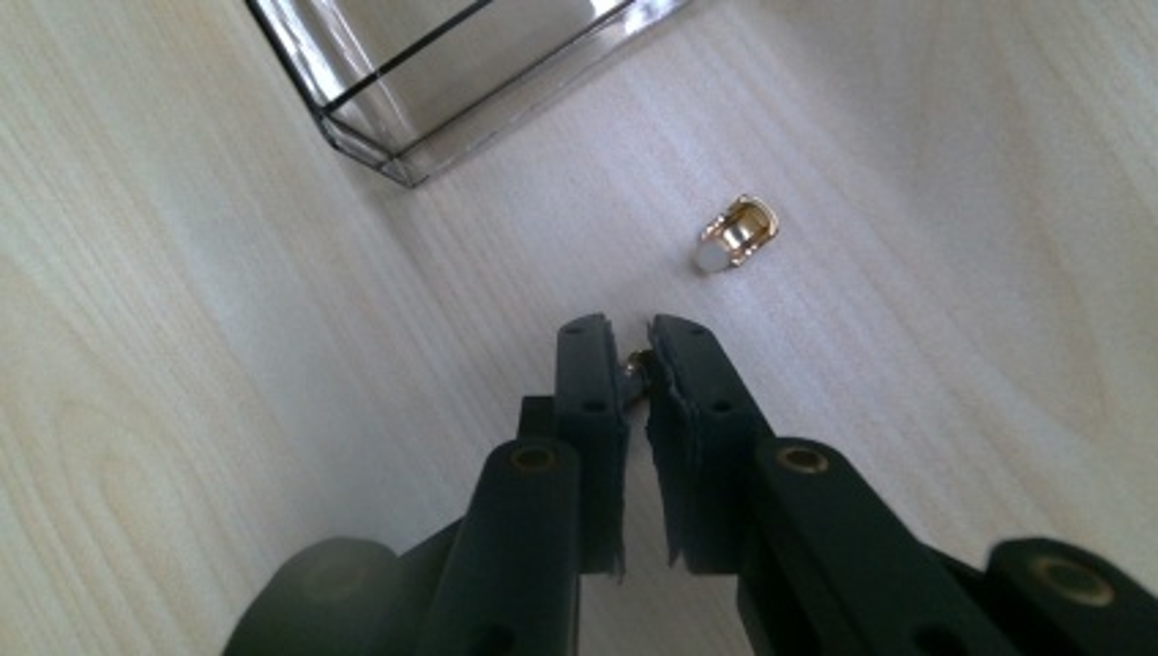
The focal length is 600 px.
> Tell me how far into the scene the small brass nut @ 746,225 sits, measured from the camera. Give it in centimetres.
10.8 centimetres.
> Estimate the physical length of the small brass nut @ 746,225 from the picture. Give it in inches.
0.6 inches.
